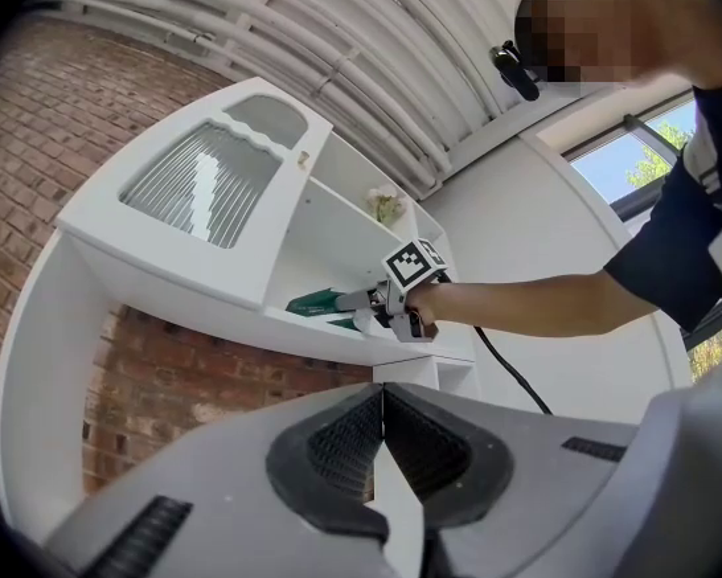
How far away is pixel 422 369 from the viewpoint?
0.496m

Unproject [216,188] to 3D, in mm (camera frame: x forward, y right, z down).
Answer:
(260, -231, -154)

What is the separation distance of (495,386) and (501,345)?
208mm

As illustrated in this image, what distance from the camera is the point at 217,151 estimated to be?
0.274 m

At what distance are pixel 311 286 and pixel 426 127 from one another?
5.467ft

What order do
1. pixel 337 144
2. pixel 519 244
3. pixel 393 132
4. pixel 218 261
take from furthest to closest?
1. pixel 393 132
2. pixel 519 244
3. pixel 337 144
4. pixel 218 261

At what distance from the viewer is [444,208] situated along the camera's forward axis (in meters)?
1.461

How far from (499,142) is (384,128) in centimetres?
100.8

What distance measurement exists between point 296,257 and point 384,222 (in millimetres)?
363

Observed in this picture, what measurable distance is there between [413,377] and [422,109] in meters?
1.824

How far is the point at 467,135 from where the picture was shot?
1.330 m

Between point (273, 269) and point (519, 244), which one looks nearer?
point (273, 269)

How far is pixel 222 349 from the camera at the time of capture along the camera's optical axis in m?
0.460

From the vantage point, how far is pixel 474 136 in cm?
127.2

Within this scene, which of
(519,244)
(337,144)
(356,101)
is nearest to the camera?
(337,144)

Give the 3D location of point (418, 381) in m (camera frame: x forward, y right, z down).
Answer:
(0.491, 0.149, 0.248)

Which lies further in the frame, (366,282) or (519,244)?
(519,244)

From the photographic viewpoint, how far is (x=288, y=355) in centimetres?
57.0

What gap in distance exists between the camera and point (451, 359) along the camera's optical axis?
539mm

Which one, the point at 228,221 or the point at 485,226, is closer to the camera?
the point at 228,221

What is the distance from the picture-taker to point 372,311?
339 mm

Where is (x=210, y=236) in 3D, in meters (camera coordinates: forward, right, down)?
(0.235, -0.205, -0.069)

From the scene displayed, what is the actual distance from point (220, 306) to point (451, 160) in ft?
6.125
